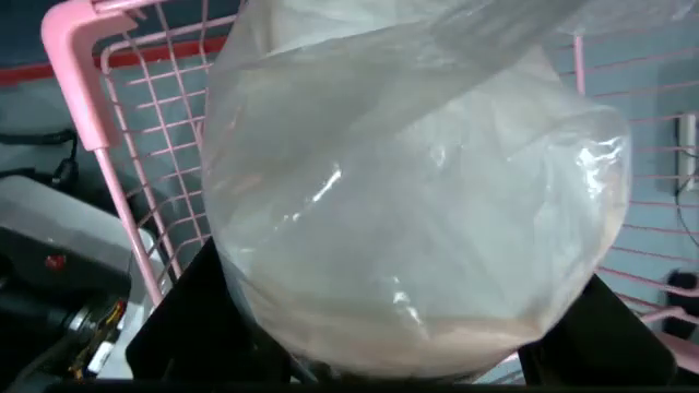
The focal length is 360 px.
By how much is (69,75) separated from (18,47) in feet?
2.294

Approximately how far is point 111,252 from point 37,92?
39.2cm

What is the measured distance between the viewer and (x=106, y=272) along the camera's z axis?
0.684 metres

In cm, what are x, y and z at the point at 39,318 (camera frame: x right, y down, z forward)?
(-59.0, 23.6, 68.6)

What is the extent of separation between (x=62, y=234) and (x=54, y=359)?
0.278 meters

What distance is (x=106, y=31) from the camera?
22.8 cm

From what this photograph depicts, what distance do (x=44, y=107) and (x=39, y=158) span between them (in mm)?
110

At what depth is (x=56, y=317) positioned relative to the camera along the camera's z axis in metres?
0.698

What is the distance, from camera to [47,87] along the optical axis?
75.9 cm

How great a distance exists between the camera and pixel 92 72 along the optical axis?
0.227m

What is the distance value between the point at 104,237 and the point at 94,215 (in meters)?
0.044

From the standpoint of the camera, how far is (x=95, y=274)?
2.238ft

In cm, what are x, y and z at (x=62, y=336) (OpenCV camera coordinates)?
(-56.8, 28.3, 71.3)

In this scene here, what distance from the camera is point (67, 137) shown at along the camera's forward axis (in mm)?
754

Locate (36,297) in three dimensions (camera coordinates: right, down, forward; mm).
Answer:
(-589, 194, 677)

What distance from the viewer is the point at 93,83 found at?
22.6 centimetres

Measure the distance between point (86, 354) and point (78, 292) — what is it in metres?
0.172

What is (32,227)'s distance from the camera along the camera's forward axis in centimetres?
63.3
